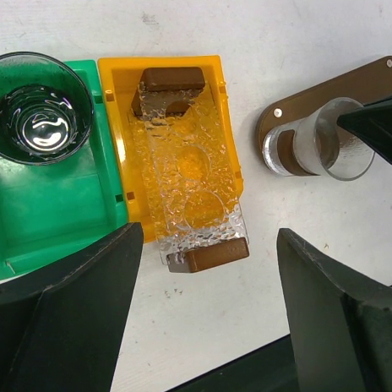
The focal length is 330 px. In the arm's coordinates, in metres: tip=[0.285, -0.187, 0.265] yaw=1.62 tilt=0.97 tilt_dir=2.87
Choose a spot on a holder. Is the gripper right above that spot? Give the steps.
Holder: at (192, 182)
Where the gripper would land: (137, 214)
Error right in the image ≈ 0.048 m
Error up in the image ≈ 0.030 m
Image right, in the arm's axes = (cos(yaw), sin(yaw)) = (cos(1.62), sin(1.62)) = (-0.049, 0.999)
Image up, in the arm's axes = (-sin(yaw), cos(yaw)) = (-0.999, -0.049)
Move = error right × image right + error up × image up = 0.048 × (-0.049, 0.999) + 0.030 × (-0.999, -0.049) = (-0.032, 0.046) m
New position = tip + move = (0.285, -0.187) + (-0.032, 0.046) = (0.253, -0.141) m
Length of the move = √((-0.032)² + 0.046²) = 0.056 m
Lined up (within 0.02 m)? 0.056 ≥ 0.02, so no
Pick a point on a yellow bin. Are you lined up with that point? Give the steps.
Yellow bin: at (118, 124)
Where the gripper would land: (137, 214)
Error right in the image ≈ -0.019 m
Error up in the image ≈ 0.080 m
Image right, in the arm's axes = (cos(yaw), sin(yaw)) = (cos(1.62), sin(1.62)) = (-0.049, 0.999)
Image up, in the arm's axes = (-sin(yaw), cos(yaw)) = (-0.999, -0.049)
Move = error right × image right + error up × image up = -0.019 × (-0.049, 0.999) + 0.080 × (-0.999, -0.049) = (-0.079, -0.023) m
New position = tip + move = (0.285, -0.187) + (-0.079, -0.023) = (0.206, -0.210) m
Length of the move = √((-0.079)² + (-0.023)²) = 0.082 m
Lined up (within 0.02 m)? 0.082 ≥ 0.02, so no
